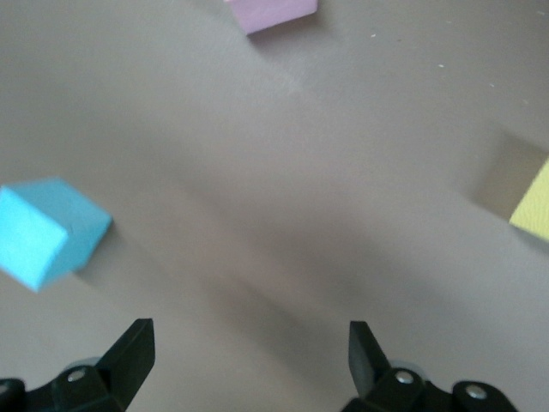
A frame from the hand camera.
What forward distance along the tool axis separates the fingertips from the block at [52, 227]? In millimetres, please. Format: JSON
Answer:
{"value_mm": 94}
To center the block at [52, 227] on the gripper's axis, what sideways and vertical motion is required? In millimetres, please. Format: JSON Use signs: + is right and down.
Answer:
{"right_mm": -160, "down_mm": -34}
